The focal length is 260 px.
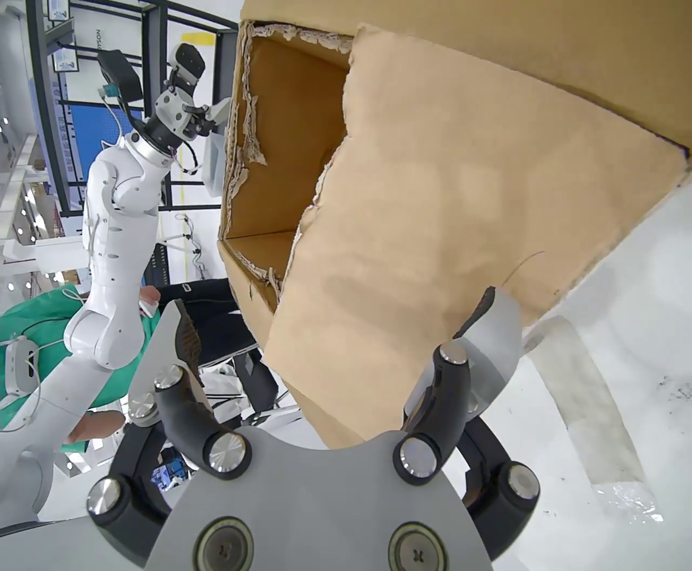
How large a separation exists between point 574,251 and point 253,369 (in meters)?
1.240

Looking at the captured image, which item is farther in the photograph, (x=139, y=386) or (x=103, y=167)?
(x=103, y=167)

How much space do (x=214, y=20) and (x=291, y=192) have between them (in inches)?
44.05

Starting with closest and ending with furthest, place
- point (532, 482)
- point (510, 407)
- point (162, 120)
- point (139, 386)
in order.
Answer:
point (532, 482) → point (139, 386) → point (510, 407) → point (162, 120)

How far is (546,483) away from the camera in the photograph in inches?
9.84

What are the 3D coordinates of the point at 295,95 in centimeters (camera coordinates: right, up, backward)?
(-3.8, 19.7, -27.0)

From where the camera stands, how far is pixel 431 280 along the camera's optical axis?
13.5 cm

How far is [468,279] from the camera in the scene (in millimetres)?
121

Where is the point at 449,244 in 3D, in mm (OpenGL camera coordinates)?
(57, 17, -124)

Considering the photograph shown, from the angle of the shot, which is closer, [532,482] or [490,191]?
[532,482]

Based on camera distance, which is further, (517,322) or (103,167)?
(103,167)

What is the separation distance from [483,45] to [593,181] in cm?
6.8

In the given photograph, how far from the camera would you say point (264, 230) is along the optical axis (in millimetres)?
363

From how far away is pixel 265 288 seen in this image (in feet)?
0.955

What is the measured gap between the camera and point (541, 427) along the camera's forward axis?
246 millimetres

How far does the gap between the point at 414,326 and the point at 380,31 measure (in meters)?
0.155

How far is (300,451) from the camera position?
61 millimetres

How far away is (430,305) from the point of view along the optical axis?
0.139 metres

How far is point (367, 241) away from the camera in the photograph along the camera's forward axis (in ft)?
0.525

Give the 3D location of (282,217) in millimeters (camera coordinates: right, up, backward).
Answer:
(-71, 88, -368)

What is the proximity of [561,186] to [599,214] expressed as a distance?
0.61 inches

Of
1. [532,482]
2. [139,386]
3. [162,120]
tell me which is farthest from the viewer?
[162,120]

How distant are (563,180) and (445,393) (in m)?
0.086
